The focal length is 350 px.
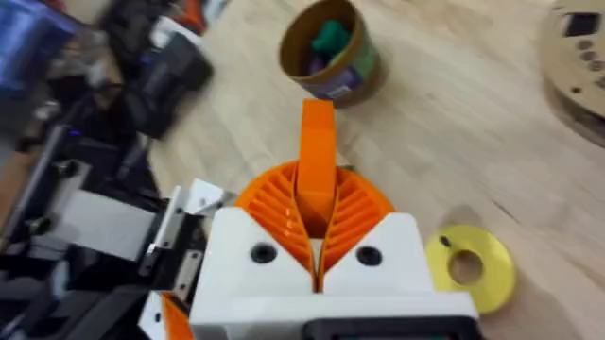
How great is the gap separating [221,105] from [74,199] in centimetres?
44.7

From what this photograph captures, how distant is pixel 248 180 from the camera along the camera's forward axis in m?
0.63

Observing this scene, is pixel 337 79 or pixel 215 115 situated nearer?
pixel 337 79

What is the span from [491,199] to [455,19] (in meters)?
0.29

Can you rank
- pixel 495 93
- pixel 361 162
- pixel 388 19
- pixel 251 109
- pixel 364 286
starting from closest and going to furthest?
pixel 364 286 → pixel 495 93 → pixel 361 162 → pixel 388 19 → pixel 251 109

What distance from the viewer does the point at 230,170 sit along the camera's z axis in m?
0.67

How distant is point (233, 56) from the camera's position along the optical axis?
2.734 ft

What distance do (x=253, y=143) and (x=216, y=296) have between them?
0.55 m

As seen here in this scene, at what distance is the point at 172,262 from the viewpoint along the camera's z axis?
0.39m

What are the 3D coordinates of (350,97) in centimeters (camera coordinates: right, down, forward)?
(6.7, -10.3, 53.1)

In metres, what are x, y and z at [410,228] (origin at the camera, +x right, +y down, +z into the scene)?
(0.048, 0.029, 0.158)

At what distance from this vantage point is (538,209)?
370mm

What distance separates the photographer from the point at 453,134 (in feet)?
1.50

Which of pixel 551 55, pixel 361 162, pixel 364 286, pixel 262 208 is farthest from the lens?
pixel 361 162

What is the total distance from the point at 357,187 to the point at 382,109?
376 millimetres

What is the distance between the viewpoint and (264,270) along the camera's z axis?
137 millimetres

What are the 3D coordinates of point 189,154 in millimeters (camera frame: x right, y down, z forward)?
(-261, -23, 769)

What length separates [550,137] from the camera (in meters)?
0.39

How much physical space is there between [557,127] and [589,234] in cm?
12.3

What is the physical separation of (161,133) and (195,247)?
1.715 ft

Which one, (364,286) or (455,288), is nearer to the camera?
(364,286)

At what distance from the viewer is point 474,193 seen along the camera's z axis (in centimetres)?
41.3
